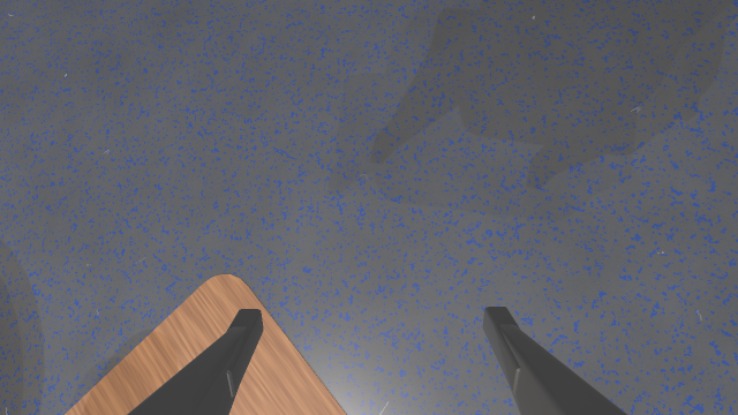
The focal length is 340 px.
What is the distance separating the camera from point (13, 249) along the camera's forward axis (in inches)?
7.94

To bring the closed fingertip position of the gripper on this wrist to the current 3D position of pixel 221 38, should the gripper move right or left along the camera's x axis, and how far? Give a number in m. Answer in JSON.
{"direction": "left", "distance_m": 0.092}

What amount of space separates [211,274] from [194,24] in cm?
15.8

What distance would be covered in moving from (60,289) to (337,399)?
0.170 metres

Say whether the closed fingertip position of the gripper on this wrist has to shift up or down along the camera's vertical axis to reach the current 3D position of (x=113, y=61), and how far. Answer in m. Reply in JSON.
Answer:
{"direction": "up", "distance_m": 0.132}

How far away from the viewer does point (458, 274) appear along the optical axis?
6.23 inches

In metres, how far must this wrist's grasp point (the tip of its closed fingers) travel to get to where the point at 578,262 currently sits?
0.102

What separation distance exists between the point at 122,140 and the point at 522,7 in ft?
0.797

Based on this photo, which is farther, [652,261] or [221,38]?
[221,38]

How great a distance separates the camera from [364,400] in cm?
15.4

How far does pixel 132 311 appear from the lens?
0.181 m

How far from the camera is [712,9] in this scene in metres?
0.163

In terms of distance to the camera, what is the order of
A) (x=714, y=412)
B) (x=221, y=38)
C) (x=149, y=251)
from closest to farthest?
(x=714, y=412) → (x=149, y=251) → (x=221, y=38)

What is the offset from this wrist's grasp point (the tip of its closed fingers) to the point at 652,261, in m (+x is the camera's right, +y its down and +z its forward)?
(0.123, -0.013, 0.035)

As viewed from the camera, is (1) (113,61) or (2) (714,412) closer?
(2) (714,412)

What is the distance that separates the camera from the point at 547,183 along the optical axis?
0.160 meters

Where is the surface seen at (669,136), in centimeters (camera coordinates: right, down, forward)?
(13.9, -3.3, 15.5)

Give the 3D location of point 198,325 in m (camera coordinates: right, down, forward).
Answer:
(-0.088, 0.061, 0.173)

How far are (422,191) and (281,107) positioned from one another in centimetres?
9.4

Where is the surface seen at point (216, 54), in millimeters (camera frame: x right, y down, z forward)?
(-94, -94, 205)

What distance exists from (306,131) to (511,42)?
4.69 inches

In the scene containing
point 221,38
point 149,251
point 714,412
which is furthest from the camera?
point 221,38

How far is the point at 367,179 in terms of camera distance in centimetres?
17.5

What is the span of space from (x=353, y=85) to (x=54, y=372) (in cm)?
22.6

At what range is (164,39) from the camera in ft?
0.703

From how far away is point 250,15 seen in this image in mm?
207
